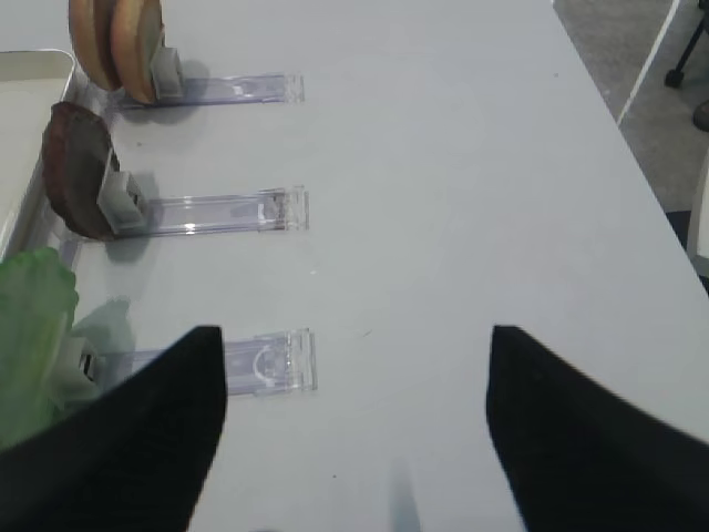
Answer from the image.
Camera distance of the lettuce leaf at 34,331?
25.3 centimetres.
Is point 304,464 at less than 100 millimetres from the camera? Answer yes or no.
No.
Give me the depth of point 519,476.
10.5 centimetres.
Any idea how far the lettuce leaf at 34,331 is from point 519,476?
23.4 centimetres.
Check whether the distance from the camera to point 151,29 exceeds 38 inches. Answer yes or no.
No.
